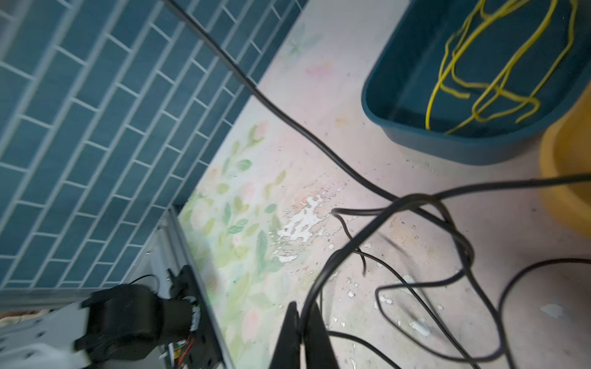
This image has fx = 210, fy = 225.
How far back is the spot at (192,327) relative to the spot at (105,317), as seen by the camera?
3.5 inches
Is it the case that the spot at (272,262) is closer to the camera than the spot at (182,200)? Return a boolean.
True
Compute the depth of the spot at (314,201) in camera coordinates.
12.3 inches
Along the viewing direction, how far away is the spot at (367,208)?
10.3 inches
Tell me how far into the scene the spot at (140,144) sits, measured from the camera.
18.6 inches
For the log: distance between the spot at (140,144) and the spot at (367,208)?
20.1 inches
